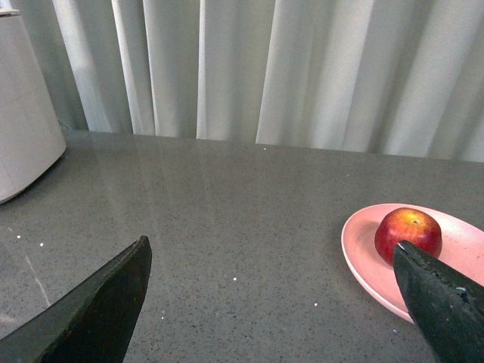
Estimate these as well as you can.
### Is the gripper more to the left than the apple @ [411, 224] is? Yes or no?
yes

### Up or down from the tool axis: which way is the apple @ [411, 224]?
down

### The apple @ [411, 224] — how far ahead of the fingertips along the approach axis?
about 0.219 metres

